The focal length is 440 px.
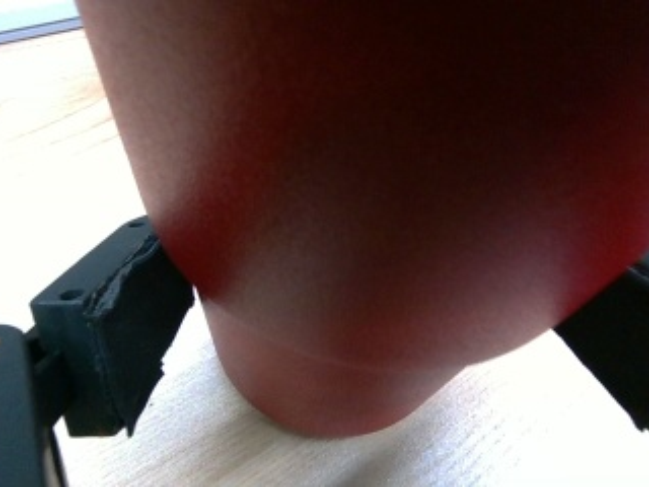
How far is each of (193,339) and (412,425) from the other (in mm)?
72

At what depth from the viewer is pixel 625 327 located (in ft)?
0.250

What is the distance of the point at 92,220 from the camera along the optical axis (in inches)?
6.30

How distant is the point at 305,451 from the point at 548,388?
0.268 ft

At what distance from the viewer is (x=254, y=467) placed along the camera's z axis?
0.391ft

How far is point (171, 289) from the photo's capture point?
8.8cm

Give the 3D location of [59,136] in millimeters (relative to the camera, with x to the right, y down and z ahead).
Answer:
(-108, -43, 181)

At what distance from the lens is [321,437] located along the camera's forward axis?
12.3 cm

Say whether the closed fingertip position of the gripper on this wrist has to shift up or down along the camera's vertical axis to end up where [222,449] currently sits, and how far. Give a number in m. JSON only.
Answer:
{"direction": "down", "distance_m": 0.055}

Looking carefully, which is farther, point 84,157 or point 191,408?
point 84,157

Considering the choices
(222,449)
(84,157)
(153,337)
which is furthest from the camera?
(84,157)

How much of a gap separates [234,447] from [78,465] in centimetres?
4.0

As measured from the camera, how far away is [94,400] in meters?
0.072

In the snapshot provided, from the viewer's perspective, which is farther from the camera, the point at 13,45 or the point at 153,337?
the point at 13,45

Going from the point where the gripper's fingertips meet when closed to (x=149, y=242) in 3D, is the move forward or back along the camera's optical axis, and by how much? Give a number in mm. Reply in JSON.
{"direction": "back", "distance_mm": 28}

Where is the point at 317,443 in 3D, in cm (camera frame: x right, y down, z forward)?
(-0.2, 5.7, 12.4)

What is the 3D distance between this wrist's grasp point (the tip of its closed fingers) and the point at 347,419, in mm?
41

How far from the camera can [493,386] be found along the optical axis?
0.140 meters

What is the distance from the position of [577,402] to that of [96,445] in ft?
0.475

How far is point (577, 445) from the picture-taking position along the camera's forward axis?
0.132 m

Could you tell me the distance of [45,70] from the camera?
0.204 m

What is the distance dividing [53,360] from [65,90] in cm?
17.3

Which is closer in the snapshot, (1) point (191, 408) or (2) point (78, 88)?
(1) point (191, 408)

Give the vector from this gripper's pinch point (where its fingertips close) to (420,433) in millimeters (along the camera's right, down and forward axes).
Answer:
(16, 54, 18)

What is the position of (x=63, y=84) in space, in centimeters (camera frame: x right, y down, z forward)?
(-11.7, -7.2, 20.0)

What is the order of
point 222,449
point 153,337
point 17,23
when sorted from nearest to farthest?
point 153,337 < point 222,449 < point 17,23

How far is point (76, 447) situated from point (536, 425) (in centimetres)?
13.3
